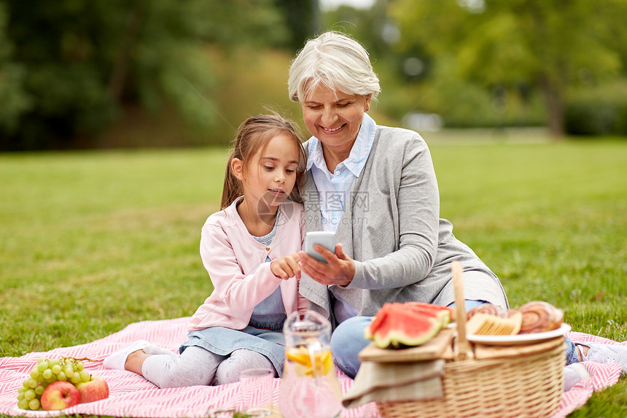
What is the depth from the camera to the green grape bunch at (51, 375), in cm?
279.9
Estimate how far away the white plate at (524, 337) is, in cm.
227.7
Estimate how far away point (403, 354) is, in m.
2.236
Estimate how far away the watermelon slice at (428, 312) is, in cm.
244.9
